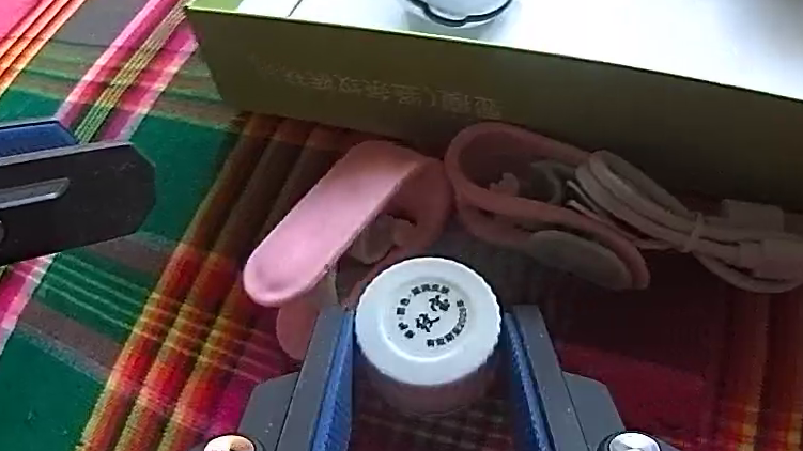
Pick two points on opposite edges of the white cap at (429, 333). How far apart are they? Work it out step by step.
Real span: about 2.8 cm
Endpoints: (417, 257), (441, 405)
Span in the image = sqrt((441 - 417)^2 + (405 - 257)^2) = 150 px
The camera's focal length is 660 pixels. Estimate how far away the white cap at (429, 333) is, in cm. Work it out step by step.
Distance from the camera = focal length * real span / span in the image = 660 * 2.8 / 150 = 12.3 cm
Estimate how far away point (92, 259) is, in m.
0.157
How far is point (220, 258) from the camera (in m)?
0.152
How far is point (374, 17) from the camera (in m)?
0.197
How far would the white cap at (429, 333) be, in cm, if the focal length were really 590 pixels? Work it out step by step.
Distance from the camera = focal length * real span / span in the image = 590 * 2.8 / 150 = 11.0 cm
